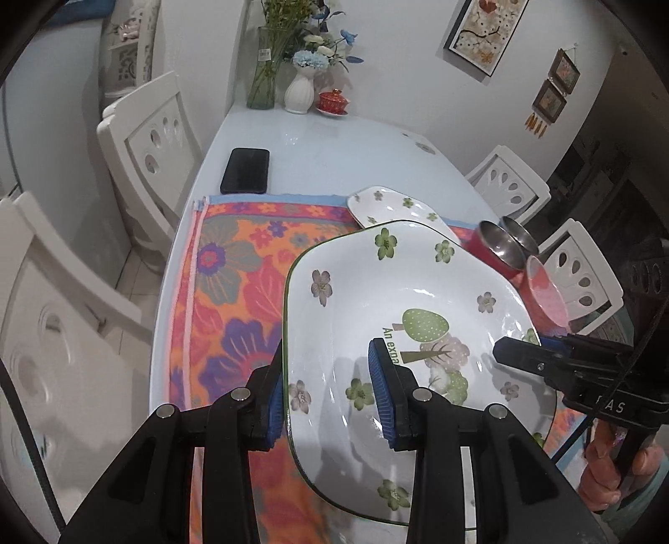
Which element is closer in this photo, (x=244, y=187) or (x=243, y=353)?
(x=243, y=353)

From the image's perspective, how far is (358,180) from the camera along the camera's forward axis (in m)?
0.498

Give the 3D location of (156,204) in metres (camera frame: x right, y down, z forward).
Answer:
(-0.315, -0.134, 0.368)

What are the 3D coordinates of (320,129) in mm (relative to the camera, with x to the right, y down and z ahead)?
(-31, -427, 645)

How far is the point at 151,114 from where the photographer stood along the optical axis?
30.2cm

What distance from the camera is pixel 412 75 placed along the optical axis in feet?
2.327

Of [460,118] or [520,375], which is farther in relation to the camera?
[460,118]

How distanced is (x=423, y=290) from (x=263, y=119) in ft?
2.236

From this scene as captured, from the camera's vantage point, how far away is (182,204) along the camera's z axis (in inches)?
17.72

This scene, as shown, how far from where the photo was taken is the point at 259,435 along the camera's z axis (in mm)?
63

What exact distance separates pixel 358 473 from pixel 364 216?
1.167 feet

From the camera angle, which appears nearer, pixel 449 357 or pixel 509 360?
pixel 509 360

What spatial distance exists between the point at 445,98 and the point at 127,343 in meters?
1.665

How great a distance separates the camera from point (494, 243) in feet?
1.384

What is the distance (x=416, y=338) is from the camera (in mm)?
158

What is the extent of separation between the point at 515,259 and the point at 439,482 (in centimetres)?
48.8

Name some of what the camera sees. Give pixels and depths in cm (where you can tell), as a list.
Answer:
- red steel-lined bowl [496,247]
- large white plate [422,301]: 17.2 cm
- pink bowl [546,295]: 38.2 cm
- black phone [246,170]: 40.7 cm
- pale table [335,155]: 54.9 cm
- red lidded cup [333,101]: 69.4 cm

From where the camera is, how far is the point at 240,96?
2.188 ft
